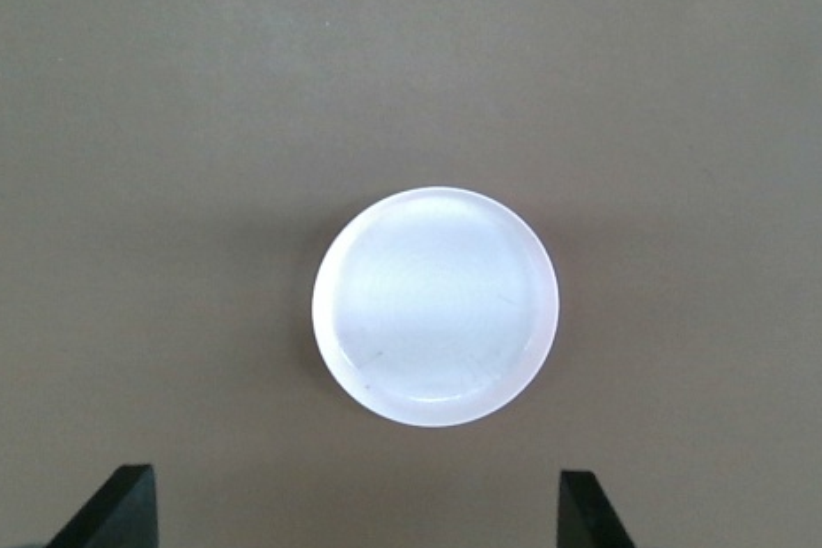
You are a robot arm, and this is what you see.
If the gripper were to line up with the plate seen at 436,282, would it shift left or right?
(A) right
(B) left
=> A
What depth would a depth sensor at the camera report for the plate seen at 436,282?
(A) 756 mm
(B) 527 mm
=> B
